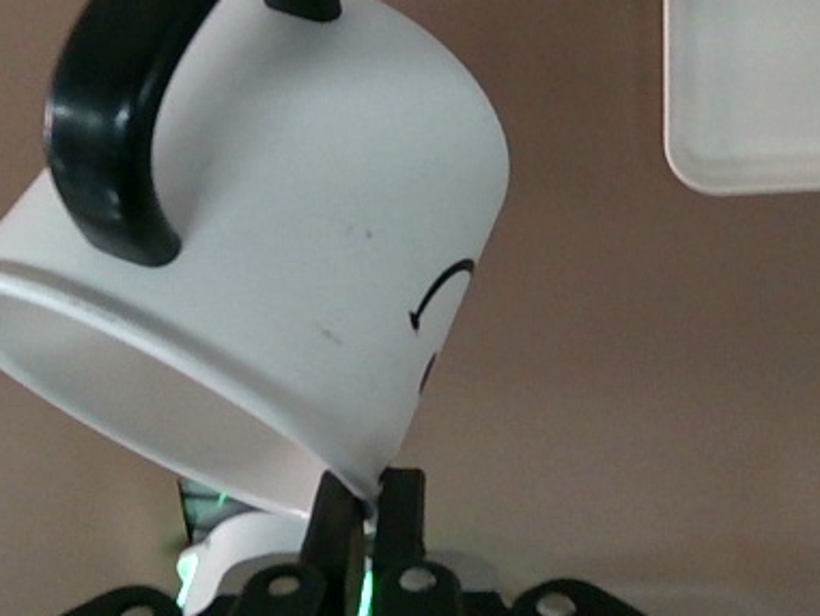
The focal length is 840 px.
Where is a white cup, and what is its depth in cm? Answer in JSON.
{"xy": [227, 276], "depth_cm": 12.2}
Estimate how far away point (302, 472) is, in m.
0.178
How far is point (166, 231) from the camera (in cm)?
11.6
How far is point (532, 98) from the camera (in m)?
0.481
